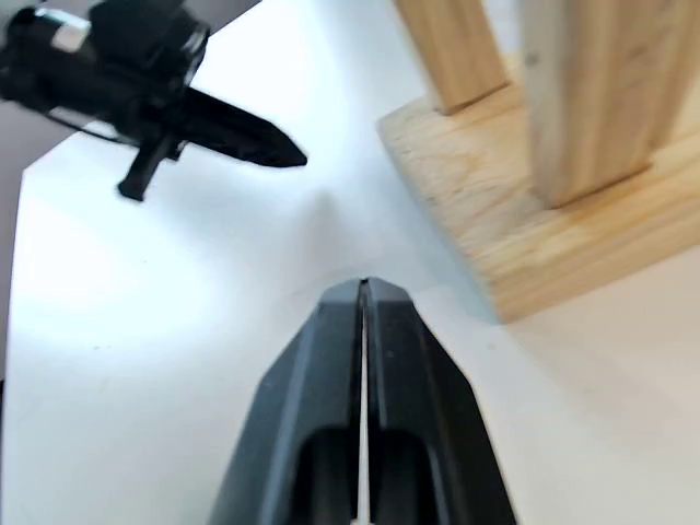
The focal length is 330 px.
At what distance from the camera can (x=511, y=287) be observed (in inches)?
4.67

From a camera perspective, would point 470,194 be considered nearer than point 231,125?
Yes

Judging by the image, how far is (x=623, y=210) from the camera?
11.3 centimetres

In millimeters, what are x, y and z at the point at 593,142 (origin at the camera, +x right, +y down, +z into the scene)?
(71, -41, 100)

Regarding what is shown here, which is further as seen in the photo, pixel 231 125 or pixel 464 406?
pixel 231 125

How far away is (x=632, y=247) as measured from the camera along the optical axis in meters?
0.117

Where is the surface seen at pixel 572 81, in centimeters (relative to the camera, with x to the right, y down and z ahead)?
(5.4, -4.9, 8.3)

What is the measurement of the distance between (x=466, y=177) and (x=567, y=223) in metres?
0.048

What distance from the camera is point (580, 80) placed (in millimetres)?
83

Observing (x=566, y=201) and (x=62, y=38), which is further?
(x=62, y=38)

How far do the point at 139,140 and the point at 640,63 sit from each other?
22.6 centimetres

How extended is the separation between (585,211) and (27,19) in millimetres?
282

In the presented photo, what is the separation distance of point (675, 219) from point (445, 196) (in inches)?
3.12

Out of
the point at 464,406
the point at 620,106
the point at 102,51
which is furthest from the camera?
the point at 102,51

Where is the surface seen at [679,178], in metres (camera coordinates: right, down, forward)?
(0.110, -0.034, 0.112)

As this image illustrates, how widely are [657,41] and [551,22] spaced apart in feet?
0.096

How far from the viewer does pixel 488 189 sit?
0.460ft

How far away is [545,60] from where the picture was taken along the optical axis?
8.3 cm

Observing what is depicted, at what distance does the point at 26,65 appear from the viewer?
16.8cm

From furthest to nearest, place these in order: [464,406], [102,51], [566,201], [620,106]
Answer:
[102,51]
[566,201]
[620,106]
[464,406]

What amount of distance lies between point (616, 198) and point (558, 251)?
0.093ft

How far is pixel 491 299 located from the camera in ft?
0.401

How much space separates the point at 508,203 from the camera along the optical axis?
0.433 feet
